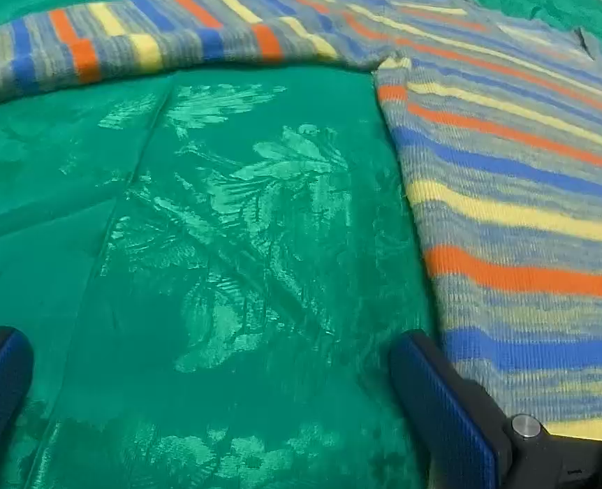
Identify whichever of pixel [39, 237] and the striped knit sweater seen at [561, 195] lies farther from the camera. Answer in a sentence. Given pixel [39, 237] and the striped knit sweater seen at [561, 195], the farther one from the lens is the striped knit sweater seen at [561, 195].
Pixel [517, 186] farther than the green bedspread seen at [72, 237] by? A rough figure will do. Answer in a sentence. The front-to-back separation from the green bedspread seen at [72, 237] back to pixel [517, 186] is 4 cm.
